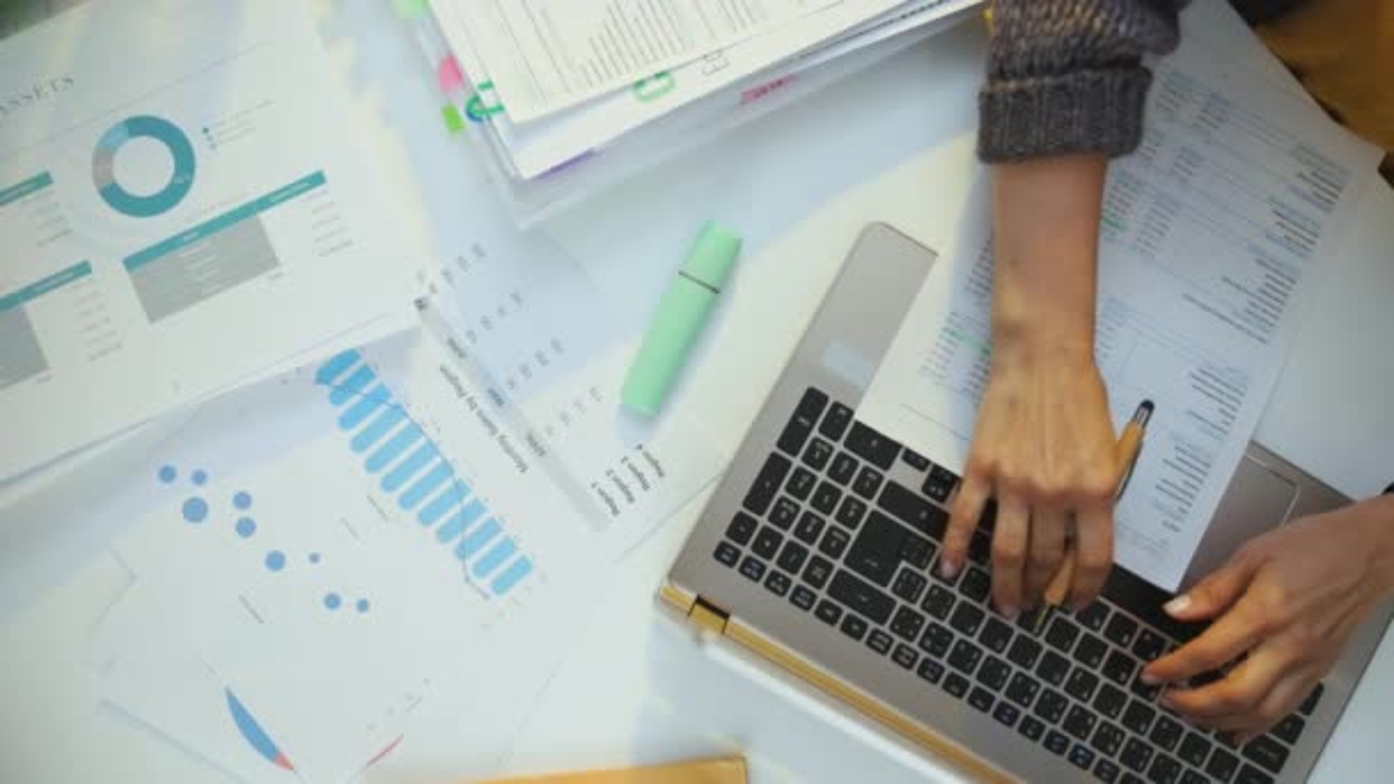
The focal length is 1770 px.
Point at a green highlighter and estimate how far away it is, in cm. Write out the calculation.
Position in the image: (679, 319)
Opposite edges: (633, 411), (725, 230)
Size in pixels = √((725 - 633)² + (411 - 230)²) = 203 px
Actual size ≈ 11.3 cm
Depth = focal length × actual size / size in pixels = 1770 × 11.3 / 203 = 98.5 cm
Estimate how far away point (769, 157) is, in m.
1.004
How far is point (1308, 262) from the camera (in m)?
1.003
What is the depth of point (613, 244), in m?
0.995
